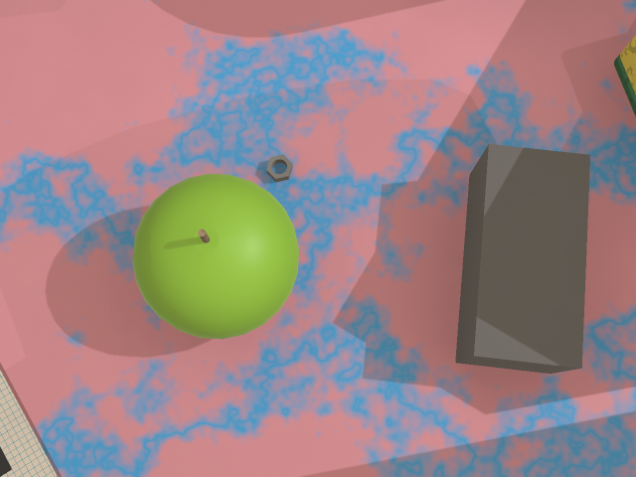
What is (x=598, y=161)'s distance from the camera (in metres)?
0.33

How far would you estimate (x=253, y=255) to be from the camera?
0.26 metres

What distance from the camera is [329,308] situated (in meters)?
0.31

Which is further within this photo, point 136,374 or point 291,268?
point 136,374

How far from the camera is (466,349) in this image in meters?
0.29

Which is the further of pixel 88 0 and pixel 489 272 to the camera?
pixel 88 0

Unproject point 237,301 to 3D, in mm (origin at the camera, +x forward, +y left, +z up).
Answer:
(265, 28, -22)

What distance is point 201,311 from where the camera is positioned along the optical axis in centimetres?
26.5

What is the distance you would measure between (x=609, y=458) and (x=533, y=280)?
82mm

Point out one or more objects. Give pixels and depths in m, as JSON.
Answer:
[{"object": "nut", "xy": [276, 161], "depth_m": 0.323}]

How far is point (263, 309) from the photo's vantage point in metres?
0.27

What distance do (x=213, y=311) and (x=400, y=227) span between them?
3.69 inches

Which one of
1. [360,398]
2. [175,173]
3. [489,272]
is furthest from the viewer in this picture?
[175,173]

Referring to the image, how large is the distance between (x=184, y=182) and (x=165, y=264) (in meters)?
0.03

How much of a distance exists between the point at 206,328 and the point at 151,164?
89 millimetres

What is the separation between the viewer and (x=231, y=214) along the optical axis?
10.43 inches

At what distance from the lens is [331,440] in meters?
0.30

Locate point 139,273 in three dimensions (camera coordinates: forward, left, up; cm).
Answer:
(27.3, 6.3, -1.2)
